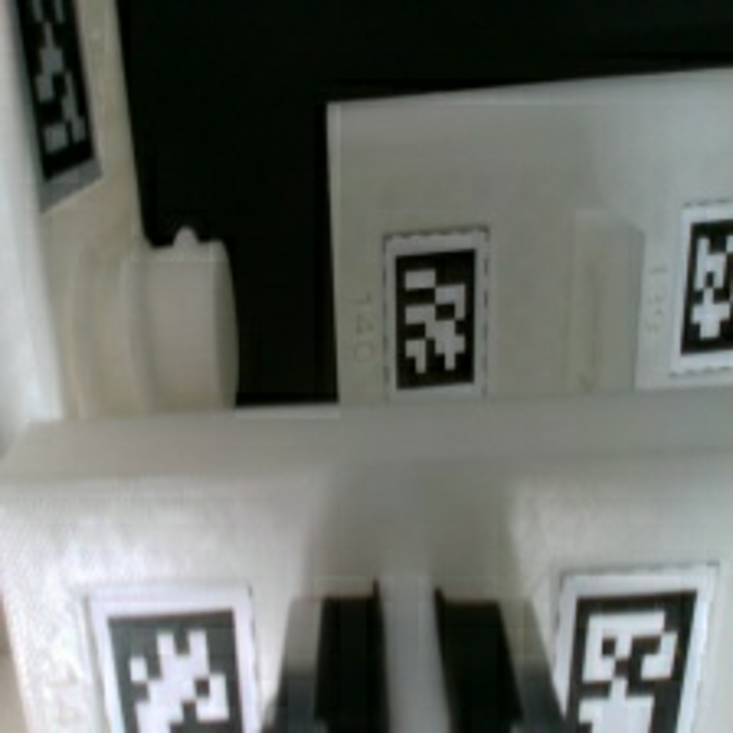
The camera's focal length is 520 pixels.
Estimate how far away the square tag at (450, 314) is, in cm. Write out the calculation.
Real size ≈ 2.4 cm
Edges: (387, 314), (485, 314)
Size in pixels = 485 - 387 = 98 px
Distance from the camera = focal length · real size / size in pixels = 520 · 2.4 / 98 = 12.7 cm
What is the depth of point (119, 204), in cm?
11.6
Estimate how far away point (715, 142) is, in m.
0.125
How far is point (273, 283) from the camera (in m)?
0.135
